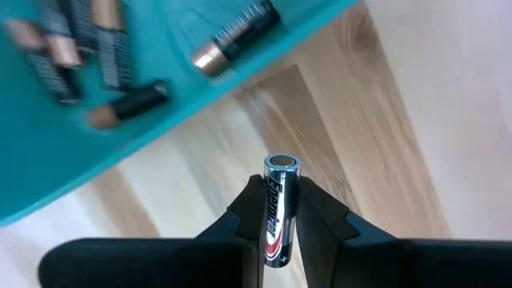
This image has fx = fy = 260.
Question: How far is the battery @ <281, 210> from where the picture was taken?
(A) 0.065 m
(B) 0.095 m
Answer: (B) 0.095 m

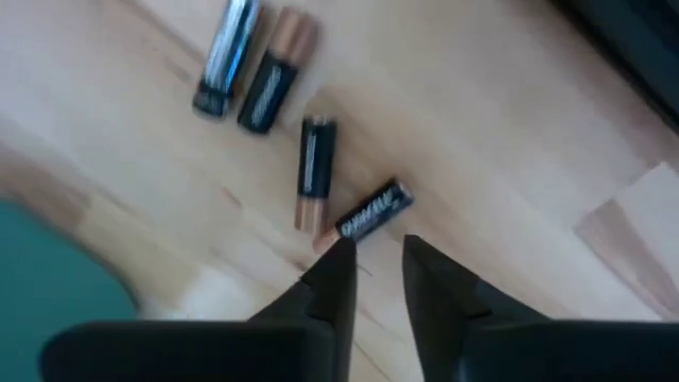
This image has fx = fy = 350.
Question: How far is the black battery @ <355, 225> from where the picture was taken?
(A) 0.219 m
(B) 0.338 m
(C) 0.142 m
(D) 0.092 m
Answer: (C) 0.142 m

